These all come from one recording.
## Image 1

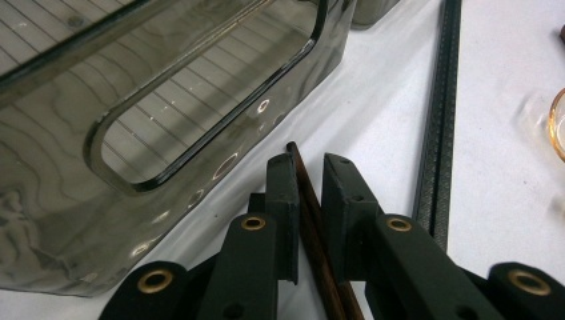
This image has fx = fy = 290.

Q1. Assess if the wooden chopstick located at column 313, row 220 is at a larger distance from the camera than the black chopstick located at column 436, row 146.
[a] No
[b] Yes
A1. a

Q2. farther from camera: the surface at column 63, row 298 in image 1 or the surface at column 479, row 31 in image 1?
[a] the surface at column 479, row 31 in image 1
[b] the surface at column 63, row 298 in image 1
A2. a

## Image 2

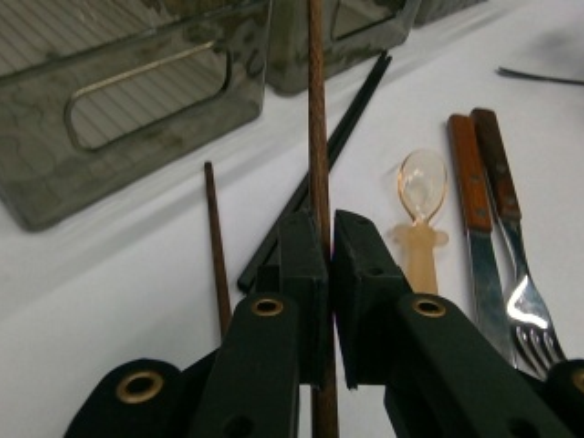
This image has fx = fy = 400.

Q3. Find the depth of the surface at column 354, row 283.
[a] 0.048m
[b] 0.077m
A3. b

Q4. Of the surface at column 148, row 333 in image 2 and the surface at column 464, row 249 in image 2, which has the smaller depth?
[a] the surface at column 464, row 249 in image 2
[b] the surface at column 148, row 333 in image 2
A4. b

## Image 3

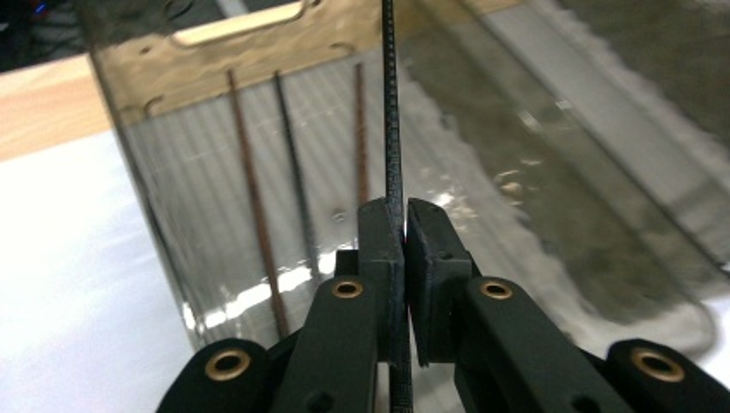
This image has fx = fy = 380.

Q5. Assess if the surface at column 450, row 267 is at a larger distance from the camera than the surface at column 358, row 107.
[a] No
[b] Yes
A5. a

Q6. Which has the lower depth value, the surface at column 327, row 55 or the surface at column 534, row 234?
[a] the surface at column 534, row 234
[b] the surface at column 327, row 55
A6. a

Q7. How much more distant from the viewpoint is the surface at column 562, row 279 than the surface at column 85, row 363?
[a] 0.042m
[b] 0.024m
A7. a

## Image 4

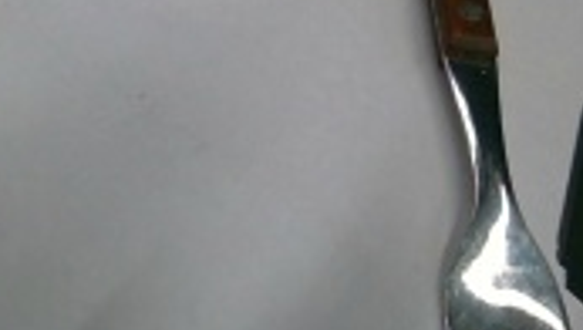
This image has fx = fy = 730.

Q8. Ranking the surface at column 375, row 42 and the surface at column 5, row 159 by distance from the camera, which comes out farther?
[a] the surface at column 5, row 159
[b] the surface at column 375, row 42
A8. b

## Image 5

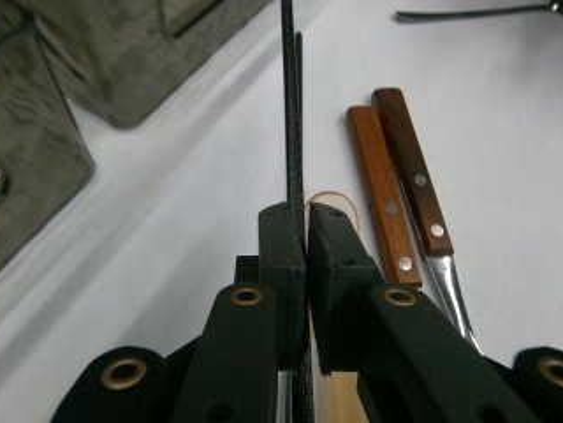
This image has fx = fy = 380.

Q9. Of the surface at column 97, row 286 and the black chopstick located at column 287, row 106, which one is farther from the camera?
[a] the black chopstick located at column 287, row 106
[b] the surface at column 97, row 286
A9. b

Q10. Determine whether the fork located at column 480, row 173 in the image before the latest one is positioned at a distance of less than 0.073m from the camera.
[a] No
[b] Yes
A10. a

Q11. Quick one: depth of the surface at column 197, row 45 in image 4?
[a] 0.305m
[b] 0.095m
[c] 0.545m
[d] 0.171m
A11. d

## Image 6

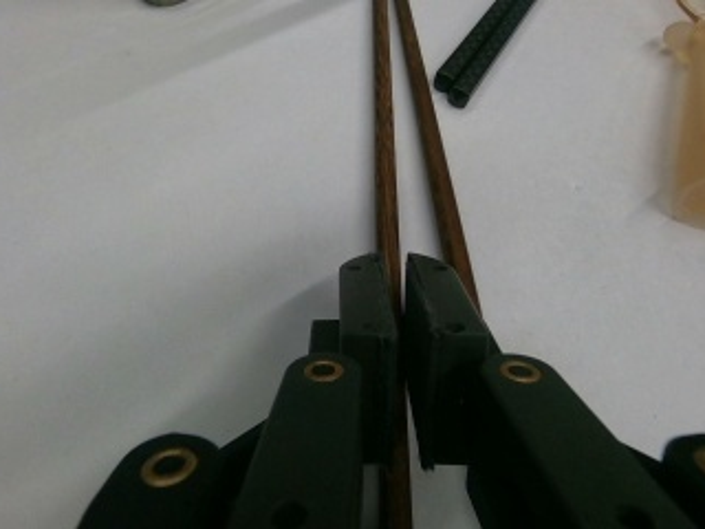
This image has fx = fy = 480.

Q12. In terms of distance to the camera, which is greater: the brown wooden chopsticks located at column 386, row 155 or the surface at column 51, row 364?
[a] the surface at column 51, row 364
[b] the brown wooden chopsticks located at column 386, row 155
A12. b

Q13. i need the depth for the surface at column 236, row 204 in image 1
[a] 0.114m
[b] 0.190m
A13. a

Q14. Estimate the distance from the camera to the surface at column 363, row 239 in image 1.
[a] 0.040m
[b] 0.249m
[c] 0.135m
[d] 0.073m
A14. d

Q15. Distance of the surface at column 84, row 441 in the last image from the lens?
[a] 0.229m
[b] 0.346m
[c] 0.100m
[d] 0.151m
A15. c

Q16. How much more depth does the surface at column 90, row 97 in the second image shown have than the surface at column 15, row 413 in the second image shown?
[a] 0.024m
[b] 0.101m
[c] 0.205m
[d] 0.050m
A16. b

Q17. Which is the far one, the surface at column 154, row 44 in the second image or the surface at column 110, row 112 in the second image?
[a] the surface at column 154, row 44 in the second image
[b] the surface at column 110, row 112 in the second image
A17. b

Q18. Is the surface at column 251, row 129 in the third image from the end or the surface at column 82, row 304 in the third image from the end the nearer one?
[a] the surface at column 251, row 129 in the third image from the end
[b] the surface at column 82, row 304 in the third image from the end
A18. b

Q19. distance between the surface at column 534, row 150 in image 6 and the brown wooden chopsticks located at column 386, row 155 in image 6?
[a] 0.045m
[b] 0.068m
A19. a

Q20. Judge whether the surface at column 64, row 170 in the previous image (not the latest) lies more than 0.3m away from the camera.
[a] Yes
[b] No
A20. b

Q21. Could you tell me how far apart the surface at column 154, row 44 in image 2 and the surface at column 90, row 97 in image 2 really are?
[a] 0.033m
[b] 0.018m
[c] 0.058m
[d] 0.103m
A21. d

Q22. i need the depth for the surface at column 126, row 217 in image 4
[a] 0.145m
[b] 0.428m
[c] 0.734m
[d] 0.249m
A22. a

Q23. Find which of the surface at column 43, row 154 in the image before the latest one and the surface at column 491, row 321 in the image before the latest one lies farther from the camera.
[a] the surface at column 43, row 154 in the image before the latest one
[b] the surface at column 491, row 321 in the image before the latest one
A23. b

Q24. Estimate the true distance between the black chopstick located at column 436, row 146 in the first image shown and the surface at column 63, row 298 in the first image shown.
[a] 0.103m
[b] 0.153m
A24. b

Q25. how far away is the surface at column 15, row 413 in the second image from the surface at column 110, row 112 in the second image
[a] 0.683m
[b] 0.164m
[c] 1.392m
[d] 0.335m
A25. b

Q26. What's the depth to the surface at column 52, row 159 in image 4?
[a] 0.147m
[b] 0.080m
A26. a

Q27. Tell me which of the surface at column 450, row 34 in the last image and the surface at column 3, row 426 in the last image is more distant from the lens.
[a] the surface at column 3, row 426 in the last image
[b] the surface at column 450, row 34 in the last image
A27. b

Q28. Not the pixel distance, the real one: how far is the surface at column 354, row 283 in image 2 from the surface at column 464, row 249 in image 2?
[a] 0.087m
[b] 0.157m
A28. b

